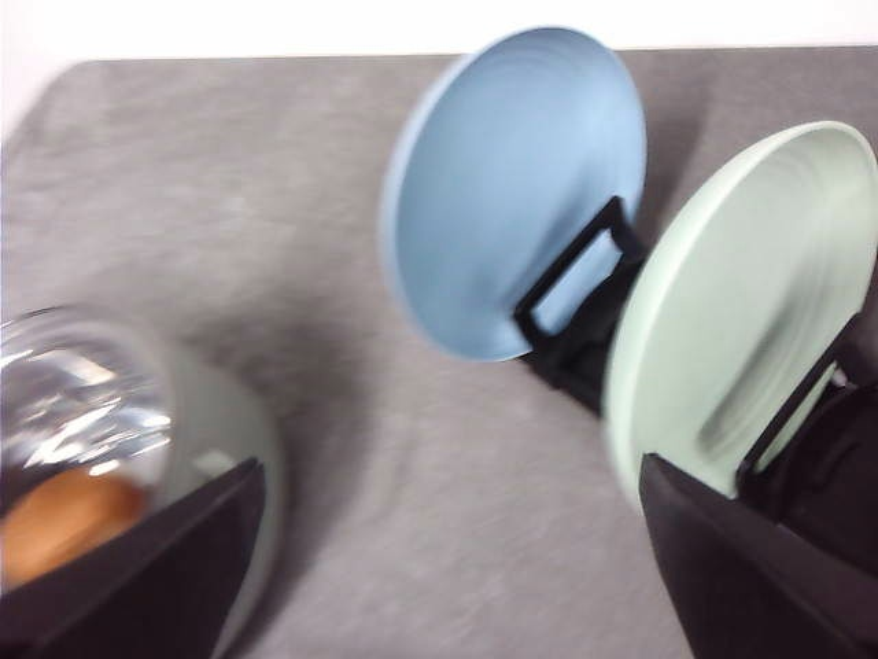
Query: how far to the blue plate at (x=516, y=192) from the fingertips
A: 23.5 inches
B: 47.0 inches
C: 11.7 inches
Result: C
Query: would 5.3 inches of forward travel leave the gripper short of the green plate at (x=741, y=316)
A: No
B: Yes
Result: B
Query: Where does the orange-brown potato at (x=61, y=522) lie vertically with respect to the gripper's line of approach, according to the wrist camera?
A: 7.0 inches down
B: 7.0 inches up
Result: A
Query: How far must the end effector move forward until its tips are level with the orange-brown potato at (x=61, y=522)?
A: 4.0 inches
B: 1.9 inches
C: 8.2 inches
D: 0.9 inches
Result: C
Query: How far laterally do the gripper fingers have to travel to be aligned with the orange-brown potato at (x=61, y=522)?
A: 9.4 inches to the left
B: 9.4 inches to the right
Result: A
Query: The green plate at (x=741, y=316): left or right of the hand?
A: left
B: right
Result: B
